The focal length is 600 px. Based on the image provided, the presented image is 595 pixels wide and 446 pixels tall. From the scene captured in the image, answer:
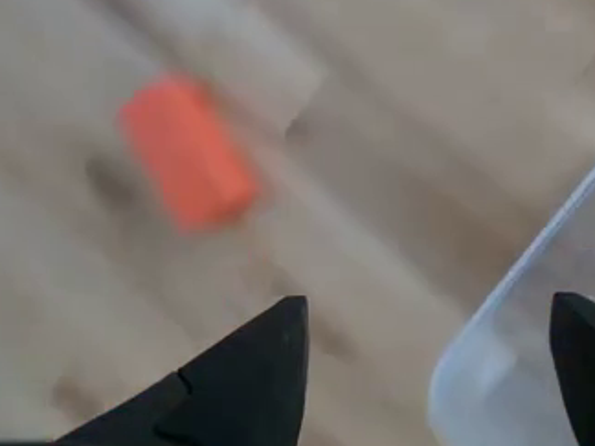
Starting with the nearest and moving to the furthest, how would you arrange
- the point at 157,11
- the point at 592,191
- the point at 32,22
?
the point at 592,191 → the point at 157,11 → the point at 32,22

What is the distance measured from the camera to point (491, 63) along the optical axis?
0.244 m

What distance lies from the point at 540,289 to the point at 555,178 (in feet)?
0.157

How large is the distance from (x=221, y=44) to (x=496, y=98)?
12.9 cm

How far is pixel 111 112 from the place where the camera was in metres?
0.306

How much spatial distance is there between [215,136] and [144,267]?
0.259 ft

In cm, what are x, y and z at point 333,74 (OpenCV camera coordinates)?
(1.7, -6.7, 26.7)

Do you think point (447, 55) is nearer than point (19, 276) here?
Yes

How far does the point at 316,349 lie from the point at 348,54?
136mm

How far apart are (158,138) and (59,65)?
0.087 metres

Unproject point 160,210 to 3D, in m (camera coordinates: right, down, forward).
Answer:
(-0.065, -0.006, 0.302)

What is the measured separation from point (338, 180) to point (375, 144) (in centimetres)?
2.4

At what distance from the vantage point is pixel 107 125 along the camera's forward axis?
30.7cm

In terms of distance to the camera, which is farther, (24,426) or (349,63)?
(24,426)

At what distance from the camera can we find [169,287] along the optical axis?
30.3 cm

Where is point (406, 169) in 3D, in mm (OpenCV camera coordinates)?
(49, -24, 260)

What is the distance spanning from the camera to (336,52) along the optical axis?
0.872 feet

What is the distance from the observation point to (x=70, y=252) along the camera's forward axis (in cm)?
32.0

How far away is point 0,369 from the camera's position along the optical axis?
34.1 centimetres

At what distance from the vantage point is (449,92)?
0.251 meters

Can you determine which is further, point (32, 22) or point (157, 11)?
point (32, 22)

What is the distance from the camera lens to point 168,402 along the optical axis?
0.229 feet

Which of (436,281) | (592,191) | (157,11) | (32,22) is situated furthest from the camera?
(32,22)
